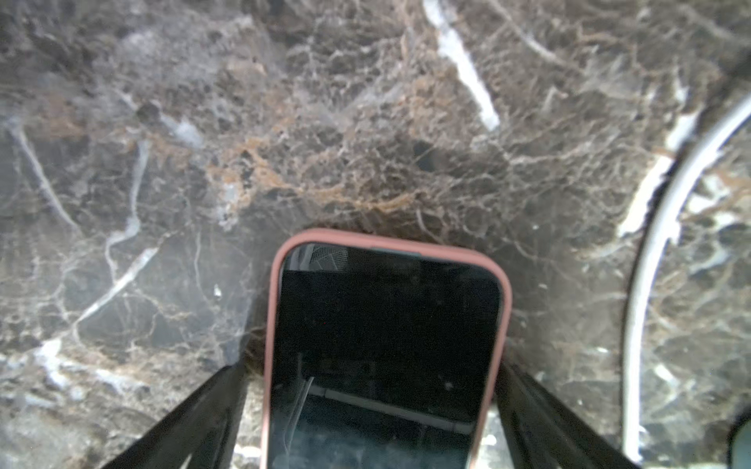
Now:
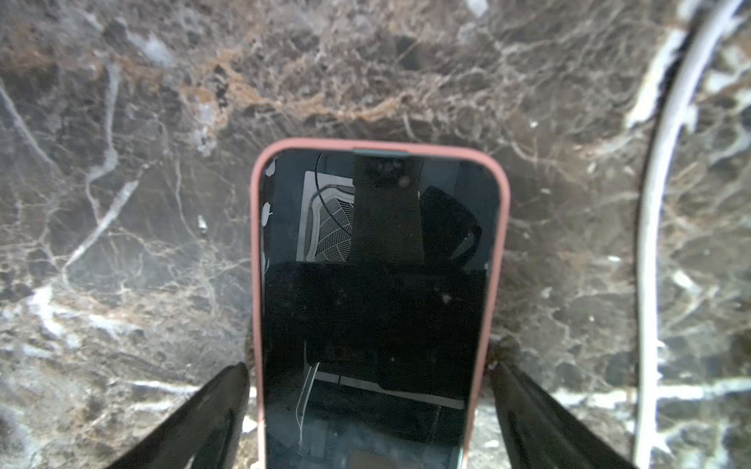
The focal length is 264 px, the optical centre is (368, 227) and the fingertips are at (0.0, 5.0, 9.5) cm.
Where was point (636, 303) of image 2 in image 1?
[621, 391]
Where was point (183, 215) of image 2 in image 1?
[199, 283]
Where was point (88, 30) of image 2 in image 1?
[123, 108]
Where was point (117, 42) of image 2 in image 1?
[149, 122]
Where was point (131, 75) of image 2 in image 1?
[161, 152]
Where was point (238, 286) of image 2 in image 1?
[248, 352]
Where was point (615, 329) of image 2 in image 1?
[601, 413]
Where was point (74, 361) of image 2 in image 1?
[76, 413]
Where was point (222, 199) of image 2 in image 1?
[239, 271]
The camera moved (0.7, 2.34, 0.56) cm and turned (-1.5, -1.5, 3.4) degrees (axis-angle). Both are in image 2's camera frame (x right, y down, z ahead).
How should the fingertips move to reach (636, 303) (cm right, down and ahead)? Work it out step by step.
Same point in image 1: (621, 391)
Lens distortion: small, but non-square pixels can throw off triangulation
Depth by eye ≈ 8.8 cm
Right of the camera = (x - centre x) · depth / focal length = (636 - 368) · 8.8 / 264 = 8.9 cm
Down from the camera = (y - centre y) · depth / focal length = (303 - 227) · 8.8 / 264 = 2.5 cm
From the fingertips = (right, down, depth) - fingertips = (8.9, 2.5, 8.8) - (0.0, 5.0, 9.5) = (8.9, -2.5, -0.7) cm
Between the fingers? no
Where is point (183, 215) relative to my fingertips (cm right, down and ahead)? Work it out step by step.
Same point in image 1: (199, 283)
Lens distortion: small
Corrected for the turn = (199, 283) rotated by (1.5, 1.5, -3.4) degrees = (213, 284)
Disparity in y = 284 - 215 = 69 px
Pixels from centre = 284 - 227 = 57 px
Depth = (focal length · move down - pixels from centre · move ahead) / disparity = (264 · 2.34 - 57 · 0.56) / 69 = (617.76 - 31.92) / 69 = 585.84 / 69 = 8.5 cm
Right of the camera = (x - centre x) · depth / focal length = (183 - 368) · 8.5 / 264 = -6.0 cm
Down from the camera = (y - centre y) · depth / focal length = (215 - 227) · 8.5 / 264 = -0.4 cm
From the fingertips = (right, down, depth) - fingertips = (-6.0, -0.4, 8.5) - (0.0, 5.0, 9.5) = (-6.0, -5.4, -1.0) cm
Between the fingers? no
